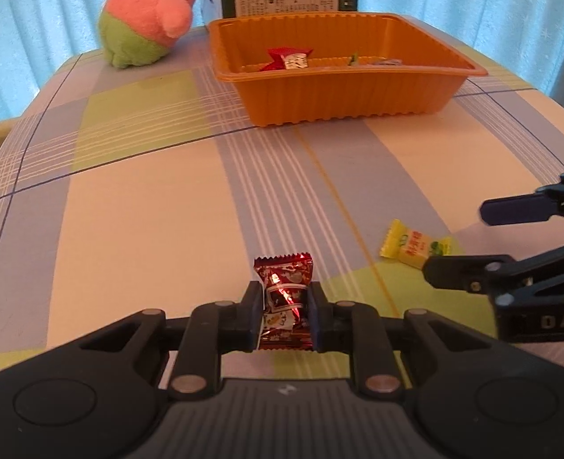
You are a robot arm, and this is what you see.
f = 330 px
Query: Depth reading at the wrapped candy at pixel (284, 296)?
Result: The camera is 15 centimeters from the wrapped candy at pixel (284, 296).
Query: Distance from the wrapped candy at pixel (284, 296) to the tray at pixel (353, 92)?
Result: The distance is about 21 centimeters.
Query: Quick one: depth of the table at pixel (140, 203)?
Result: Approximately 24 centimeters.
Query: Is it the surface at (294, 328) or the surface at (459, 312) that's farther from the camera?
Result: The surface at (459, 312) is further.
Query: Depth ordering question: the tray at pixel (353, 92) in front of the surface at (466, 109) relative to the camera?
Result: Yep.
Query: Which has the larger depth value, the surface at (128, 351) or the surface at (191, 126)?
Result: The surface at (191, 126) is deeper.
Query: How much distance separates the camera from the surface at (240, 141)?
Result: I'd estimate 29 centimeters.
